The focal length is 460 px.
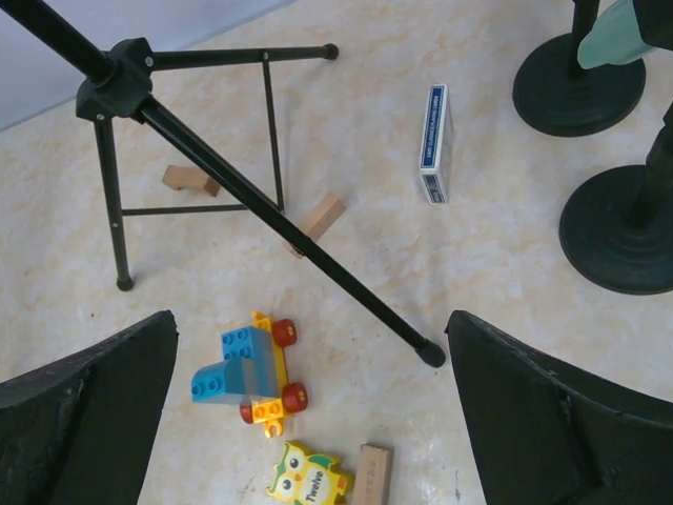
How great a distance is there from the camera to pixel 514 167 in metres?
0.436

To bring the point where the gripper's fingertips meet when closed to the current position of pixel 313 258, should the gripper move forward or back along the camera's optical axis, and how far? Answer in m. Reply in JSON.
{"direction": "forward", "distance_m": 0.199}

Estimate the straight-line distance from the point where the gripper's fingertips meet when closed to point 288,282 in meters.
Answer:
0.340

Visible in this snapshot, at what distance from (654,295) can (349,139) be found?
0.327 metres

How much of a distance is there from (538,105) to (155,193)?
18.73 inches

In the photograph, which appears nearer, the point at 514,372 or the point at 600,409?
the point at 600,409

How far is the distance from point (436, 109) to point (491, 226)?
118mm

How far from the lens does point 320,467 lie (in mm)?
392

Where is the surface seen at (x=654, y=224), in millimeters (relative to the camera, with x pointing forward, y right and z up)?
(359, 249, 22)

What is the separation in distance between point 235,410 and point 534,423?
0.416 metres

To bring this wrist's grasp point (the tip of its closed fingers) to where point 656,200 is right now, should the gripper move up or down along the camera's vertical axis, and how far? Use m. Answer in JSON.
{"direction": "up", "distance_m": 0.057}

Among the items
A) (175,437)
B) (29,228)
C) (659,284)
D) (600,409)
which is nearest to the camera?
(600,409)

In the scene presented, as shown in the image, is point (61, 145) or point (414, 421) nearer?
point (414, 421)

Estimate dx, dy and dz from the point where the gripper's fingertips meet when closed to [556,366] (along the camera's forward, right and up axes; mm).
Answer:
(-50, 55, -3)

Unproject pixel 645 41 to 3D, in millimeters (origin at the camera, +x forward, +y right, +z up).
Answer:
(215, 144, 99)

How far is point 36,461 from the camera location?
73 mm

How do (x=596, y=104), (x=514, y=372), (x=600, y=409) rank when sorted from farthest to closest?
(x=596, y=104), (x=514, y=372), (x=600, y=409)

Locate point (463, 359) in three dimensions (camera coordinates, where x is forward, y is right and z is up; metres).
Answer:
(0.134, 0.037, -0.031)

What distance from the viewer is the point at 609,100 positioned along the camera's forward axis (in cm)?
40.9

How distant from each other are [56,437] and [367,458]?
345 mm

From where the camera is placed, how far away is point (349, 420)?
41.4 centimetres

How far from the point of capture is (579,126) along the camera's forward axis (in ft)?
1.363

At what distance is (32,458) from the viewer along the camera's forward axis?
7.1 centimetres

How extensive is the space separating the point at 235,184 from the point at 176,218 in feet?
0.960

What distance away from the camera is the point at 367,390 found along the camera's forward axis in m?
0.418

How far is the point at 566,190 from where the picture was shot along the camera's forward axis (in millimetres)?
411

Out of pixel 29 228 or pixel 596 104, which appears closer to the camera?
pixel 596 104
